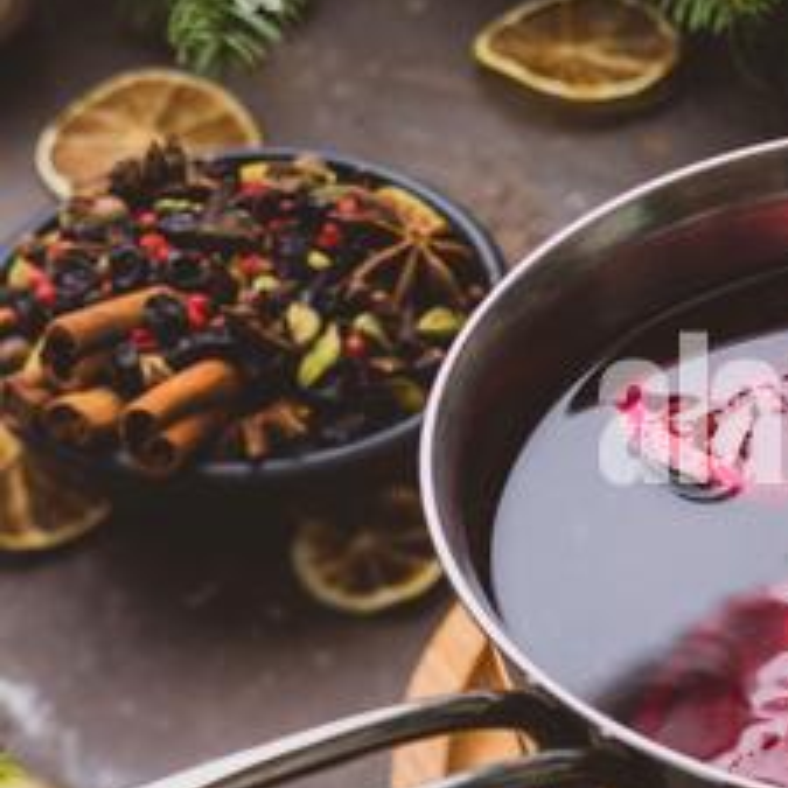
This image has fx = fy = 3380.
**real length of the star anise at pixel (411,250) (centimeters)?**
around 3.3 cm

